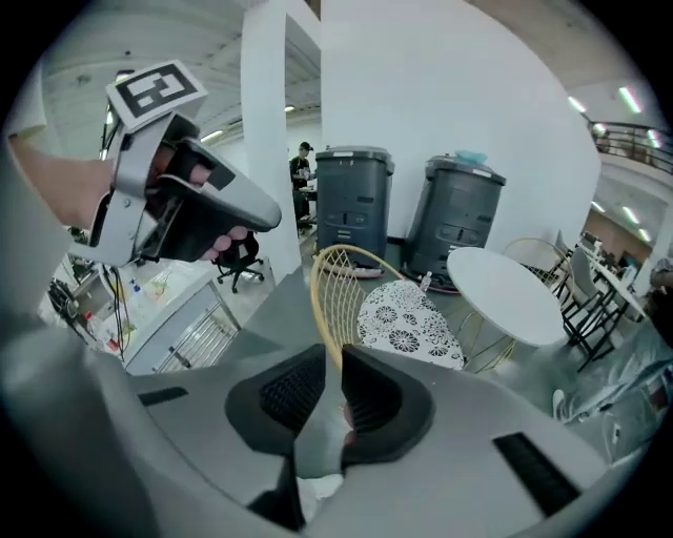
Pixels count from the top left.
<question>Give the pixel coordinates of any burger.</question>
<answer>The camera can't see the burger from here.</answer>
<question>Where in the image do you see a chair, and how far from the camera (in centimetres)?</question>
<answer>(405, 319), 55 centimeters</answer>
